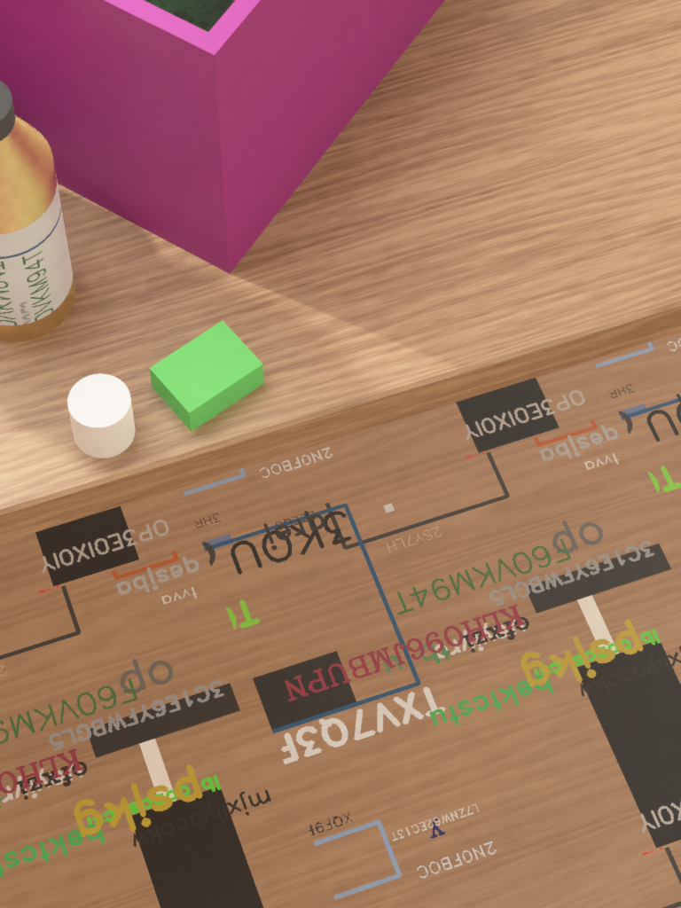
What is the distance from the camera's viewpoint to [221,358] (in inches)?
44.68

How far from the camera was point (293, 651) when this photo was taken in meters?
1.94

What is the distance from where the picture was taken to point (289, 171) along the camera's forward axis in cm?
118.6

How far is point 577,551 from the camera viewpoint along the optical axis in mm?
1985

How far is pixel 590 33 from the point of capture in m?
1.26

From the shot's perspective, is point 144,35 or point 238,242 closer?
point 144,35

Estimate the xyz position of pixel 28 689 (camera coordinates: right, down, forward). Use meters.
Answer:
(-0.255, 0.193, 1.920)

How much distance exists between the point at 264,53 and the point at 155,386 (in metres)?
0.17

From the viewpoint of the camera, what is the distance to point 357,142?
1.22m

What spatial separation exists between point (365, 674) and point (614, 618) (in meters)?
0.21

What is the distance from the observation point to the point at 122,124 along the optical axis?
1125mm

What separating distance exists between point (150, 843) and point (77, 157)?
81.7 cm

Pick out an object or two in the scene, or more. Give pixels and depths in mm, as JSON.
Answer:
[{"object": "cap", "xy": [101, 415], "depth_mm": 1105}]

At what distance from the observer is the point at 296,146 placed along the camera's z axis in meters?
1.18

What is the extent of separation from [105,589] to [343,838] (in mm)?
297

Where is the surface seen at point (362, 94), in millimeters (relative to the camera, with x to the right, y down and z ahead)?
(11, -188, 1227)

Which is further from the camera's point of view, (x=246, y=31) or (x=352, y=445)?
(x=352, y=445)

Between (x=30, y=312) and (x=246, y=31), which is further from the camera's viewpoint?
(x=30, y=312)
